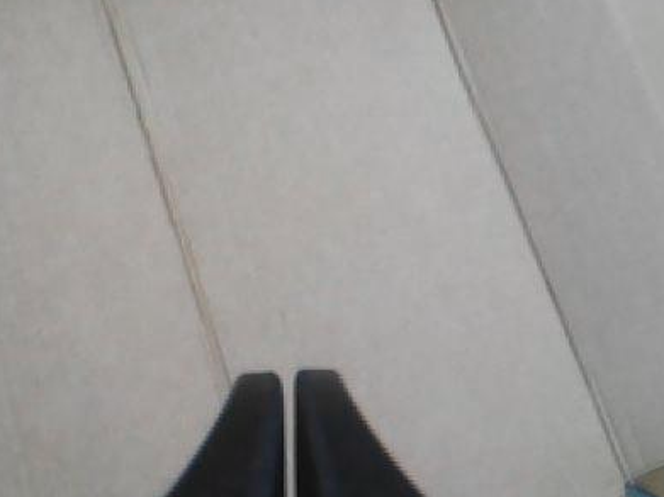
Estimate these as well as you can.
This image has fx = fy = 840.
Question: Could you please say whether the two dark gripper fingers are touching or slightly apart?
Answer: The gripper fingers are slightly apart.

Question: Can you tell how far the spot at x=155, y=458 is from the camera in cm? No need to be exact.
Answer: 27 centimetres

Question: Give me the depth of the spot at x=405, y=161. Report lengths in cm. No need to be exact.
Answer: 38 centimetres

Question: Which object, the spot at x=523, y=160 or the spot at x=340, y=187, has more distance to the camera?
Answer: the spot at x=523, y=160

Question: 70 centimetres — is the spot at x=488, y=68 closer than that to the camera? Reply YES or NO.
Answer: YES

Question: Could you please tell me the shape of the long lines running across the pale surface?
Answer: Roughly straight and slanted

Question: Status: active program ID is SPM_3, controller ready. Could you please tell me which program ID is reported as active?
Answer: The active program ID is SPM_3.

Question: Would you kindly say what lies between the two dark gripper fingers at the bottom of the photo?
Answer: A narrow gap showing the pale surface lies between the two dark fingers.

